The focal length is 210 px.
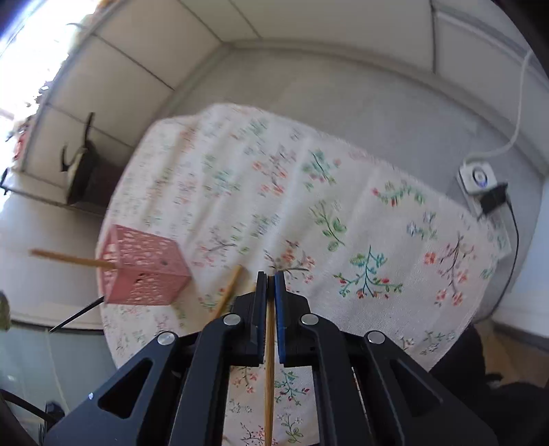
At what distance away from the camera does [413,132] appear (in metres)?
0.394

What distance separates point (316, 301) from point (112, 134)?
49.46 inches

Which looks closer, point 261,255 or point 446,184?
point 261,255

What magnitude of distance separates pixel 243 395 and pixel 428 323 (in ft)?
0.656

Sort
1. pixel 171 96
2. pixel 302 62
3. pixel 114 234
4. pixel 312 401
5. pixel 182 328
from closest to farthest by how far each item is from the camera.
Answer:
pixel 312 401 → pixel 114 234 → pixel 182 328 → pixel 302 62 → pixel 171 96

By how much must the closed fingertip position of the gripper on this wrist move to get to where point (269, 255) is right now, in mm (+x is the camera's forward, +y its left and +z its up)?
(75, 2, 9)

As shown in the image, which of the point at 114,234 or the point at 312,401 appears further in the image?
the point at 114,234

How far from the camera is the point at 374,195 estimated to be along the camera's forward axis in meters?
0.169

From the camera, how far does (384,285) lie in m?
0.148

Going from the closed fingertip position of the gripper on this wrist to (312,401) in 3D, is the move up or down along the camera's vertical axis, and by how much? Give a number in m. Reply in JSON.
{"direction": "down", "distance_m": 0.127}

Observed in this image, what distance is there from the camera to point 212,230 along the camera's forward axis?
0.249m

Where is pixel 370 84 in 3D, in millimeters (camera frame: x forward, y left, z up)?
(475, -297, 425)

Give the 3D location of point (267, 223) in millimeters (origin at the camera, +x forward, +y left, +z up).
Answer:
(214, 3, 4)

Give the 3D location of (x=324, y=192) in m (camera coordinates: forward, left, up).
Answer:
(0.191, -0.050, 0.032)

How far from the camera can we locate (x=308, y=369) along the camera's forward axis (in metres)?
0.159

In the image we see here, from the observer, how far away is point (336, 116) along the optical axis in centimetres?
50.7

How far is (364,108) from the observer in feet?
1.547

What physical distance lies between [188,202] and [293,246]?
6.85 inches

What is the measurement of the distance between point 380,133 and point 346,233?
411mm

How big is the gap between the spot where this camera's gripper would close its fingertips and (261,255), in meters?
0.081

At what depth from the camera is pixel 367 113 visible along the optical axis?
464mm

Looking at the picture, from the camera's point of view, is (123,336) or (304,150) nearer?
(304,150)

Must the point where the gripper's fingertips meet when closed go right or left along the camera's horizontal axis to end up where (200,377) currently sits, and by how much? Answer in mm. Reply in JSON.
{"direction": "left", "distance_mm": 22}

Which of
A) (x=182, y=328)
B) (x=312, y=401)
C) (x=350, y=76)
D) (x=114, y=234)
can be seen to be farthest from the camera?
(x=350, y=76)

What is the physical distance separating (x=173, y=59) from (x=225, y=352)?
50.71 inches

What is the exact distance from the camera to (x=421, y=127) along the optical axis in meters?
0.385

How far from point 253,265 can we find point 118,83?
1.170 metres
